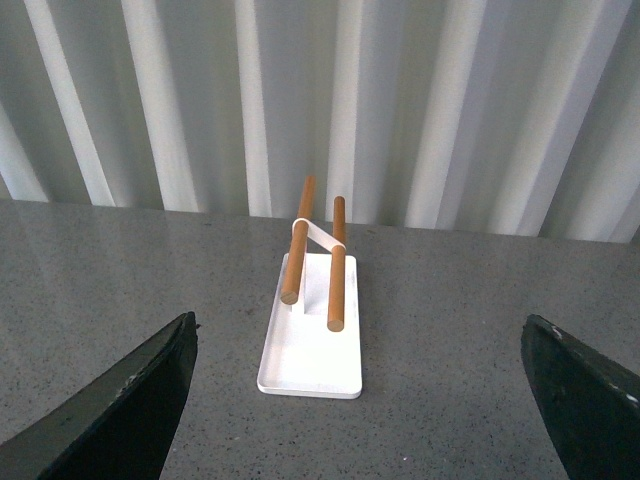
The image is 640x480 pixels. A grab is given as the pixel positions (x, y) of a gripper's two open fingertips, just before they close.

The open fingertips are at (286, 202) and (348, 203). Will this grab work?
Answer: No

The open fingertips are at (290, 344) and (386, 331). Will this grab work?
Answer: No

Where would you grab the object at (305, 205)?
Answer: [[286, 233], [356, 238]]

